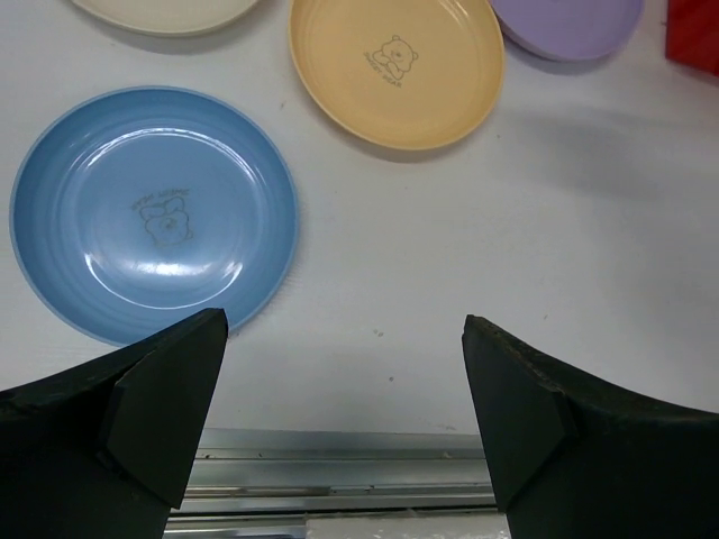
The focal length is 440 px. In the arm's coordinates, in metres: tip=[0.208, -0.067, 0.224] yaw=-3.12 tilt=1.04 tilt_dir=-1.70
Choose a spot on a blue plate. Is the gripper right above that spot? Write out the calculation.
Blue plate: pixel (154, 213)
Where the gripper would land: (286, 329)
Offset right in the picture ≈ -0.105 m
Offset up in the picture ≈ 0.086 m
Picture right, in the arm's axes = (cos(yaw), sin(yaw)) = (cos(-3.12), sin(-3.12)) = (-1.000, -0.022)
Picture up, in the arm's axes = (-sin(yaw), cos(yaw)) = (0.022, -1.000)
Move = offset right * picture right + offset up * picture up = -0.105 * (-1.000, -0.022) + 0.086 * (0.022, -1.000) = (0.107, -0.084) m
Goal = tip + move = (0.208, -0.067) + (0.107, -0.084) = (0.315, -0.151) m
Distance to move = sqrt(0.107^2 + (-0.084)^2) = 0.136 m
Lined up (within 0.02 m)? 0.136 >= 0.02, so no
